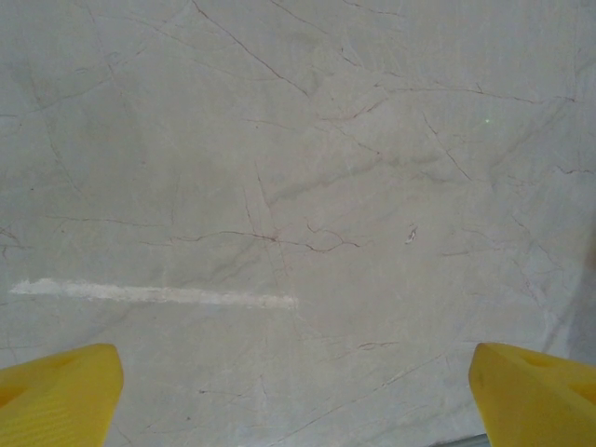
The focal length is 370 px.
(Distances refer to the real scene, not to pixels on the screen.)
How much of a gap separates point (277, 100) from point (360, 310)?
4.97 inches

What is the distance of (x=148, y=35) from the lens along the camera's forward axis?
0.128 m

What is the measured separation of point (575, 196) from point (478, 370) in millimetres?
271

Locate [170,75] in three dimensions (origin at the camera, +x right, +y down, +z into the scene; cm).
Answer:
(-4.5, -5.5, 13.4)

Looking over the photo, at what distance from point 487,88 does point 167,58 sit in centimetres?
17.8

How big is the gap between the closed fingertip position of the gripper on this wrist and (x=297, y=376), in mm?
122

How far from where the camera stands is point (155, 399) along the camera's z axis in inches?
6.62

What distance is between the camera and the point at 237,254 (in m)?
0.167

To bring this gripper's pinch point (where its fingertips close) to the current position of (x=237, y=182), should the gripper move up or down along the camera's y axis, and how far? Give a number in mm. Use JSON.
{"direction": "up", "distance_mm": 53}

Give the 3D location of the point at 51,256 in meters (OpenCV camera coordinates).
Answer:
(-0.088, 0.012, 0.133)

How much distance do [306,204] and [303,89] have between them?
0.052 meters

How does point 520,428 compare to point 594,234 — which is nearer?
point 520,428

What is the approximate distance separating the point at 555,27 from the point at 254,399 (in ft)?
0.926

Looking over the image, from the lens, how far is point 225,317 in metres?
0.173

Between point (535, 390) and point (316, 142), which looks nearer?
point (535, 390)

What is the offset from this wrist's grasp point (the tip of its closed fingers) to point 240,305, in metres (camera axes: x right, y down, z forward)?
(-0.026, 0.004, 0.082)

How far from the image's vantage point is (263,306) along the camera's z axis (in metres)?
0.181

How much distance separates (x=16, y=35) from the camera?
112 millimetres

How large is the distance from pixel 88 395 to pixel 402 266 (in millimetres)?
178

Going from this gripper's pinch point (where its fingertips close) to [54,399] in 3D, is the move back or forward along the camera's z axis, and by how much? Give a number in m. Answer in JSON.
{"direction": "back", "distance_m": 0.024}

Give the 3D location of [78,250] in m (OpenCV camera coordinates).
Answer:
(-0.080, 0.010, 0.136)

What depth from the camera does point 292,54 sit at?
0.502 feet

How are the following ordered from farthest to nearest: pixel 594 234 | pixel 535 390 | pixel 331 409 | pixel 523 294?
pixel 594 234
pixel 523 294
pixel 331 409
pixel 535 390

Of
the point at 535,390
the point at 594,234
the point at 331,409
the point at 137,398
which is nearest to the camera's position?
the point at 535,390

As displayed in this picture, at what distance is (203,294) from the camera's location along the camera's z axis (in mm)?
164

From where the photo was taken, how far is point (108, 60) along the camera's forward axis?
124 millimetres
